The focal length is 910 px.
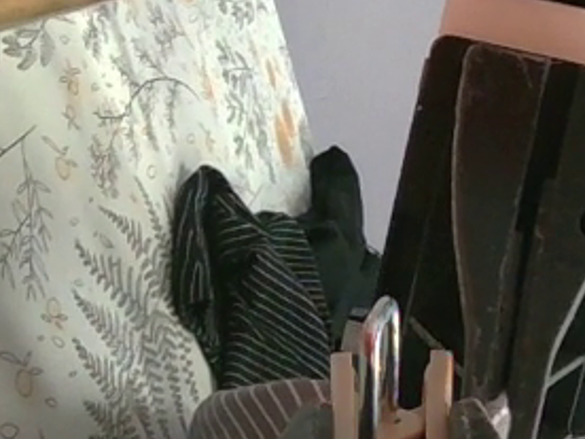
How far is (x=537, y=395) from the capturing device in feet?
0.633

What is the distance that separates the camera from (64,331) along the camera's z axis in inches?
12.11

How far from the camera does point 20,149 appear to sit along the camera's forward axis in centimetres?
31.1

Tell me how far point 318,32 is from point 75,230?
53.8 centimetres

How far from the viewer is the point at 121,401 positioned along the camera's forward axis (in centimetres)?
33.5

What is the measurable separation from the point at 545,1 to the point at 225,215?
0.232 meters

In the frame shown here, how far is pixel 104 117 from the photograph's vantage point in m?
0.383

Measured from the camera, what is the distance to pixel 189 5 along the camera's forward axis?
538 mm

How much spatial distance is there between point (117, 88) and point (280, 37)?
395 millimetres

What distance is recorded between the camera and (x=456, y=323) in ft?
0.785

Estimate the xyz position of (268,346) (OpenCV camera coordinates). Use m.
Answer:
(-0.011, 0.063, 0.452)

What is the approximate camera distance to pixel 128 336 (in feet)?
1.161

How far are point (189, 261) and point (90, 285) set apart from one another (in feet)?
0.263

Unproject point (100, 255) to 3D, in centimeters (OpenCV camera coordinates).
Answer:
(-6.9, 1.4, 34.8)

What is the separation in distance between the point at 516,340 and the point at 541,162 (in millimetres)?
52

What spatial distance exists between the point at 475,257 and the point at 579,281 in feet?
0.083

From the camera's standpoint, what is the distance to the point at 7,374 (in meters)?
0.270

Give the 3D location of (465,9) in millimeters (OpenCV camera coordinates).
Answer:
(50, -59, 260)
